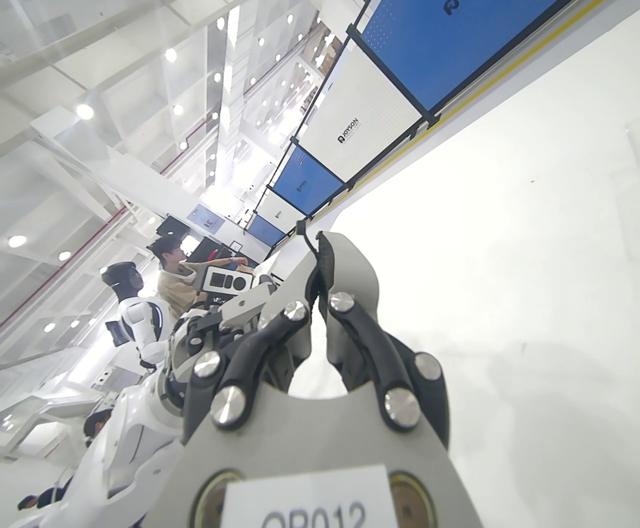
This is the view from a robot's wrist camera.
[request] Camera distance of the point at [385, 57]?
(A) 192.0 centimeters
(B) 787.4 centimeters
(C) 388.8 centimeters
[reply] (A)
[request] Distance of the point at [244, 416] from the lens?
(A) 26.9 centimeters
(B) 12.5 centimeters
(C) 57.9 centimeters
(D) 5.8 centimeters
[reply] (D)
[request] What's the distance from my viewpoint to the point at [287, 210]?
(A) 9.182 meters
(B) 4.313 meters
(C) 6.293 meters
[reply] (B)
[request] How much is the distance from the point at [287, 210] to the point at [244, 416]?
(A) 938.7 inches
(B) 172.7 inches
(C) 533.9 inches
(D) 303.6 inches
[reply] (B)
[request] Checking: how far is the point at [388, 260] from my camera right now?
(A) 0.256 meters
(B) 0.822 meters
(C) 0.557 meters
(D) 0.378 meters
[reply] (D)
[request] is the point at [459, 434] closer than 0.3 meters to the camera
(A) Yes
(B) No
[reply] (A)
